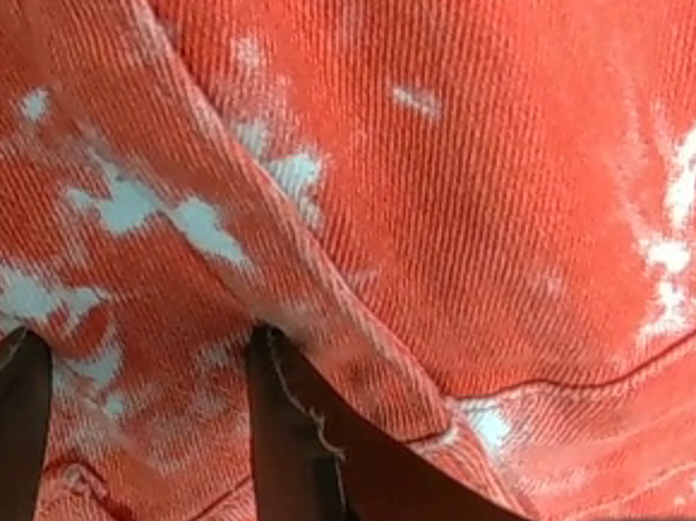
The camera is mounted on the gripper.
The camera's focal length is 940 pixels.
What depth would a depth sensor at the camera report for the spot at pixel (140, 332)?
(A) 10.1 in
(B) 5.3 in
(C) 19.2 in
(B) 5.3 in
Determine whether the spot at pixel (116, 255) is located at a distance greater than 9 in from the camera.
(A) No
(B) Yes
(A) No
How do the spot at pixel (351, 418) and the spot at pixel (582, 313) compare, which is closer to the camera?
(A) the spot at pixel (582, 313)
(B) the spot at pixel (351, 418)
(B) the spot at pixel (351, 418)
In this image, is the spot at pixel (272, 351) over 3 in away from the camera?
(A) No
(B) Yes
(B) Yes
How far into the scene is the spot at pixel (620, 6), counting from the camera?
(A) 1.7 in
(B) 4.6 in
(C) 2.8 in
(B) 4.6 in
